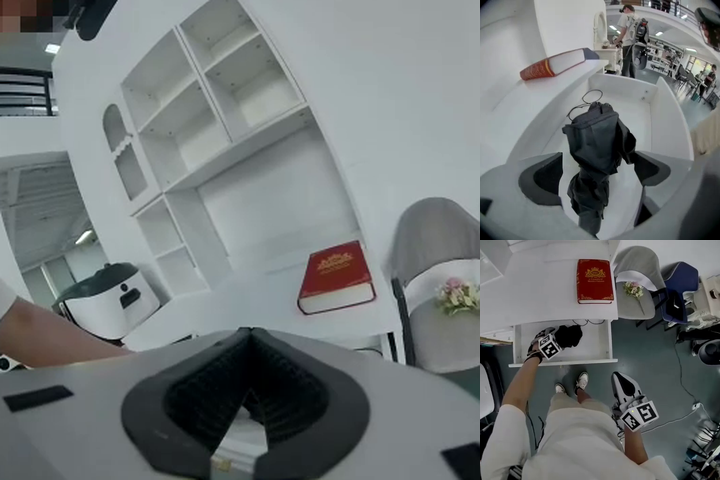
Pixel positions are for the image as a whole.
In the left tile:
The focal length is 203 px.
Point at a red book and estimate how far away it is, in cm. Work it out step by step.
Position in the image: (335, 276)
Endpoints: (299, 287), (368, 269)
Span in pixels = sqrt((368 - 299)^2 + (287 - 269)^2) = 71 px
True span: about 17.2 cm
Distance from the camera = focal length * true span / span in pixels = 203 * 17.2 / 71 = 49.2 cm
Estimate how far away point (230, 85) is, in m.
0.807
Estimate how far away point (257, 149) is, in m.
0.871
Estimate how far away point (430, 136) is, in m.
0.623
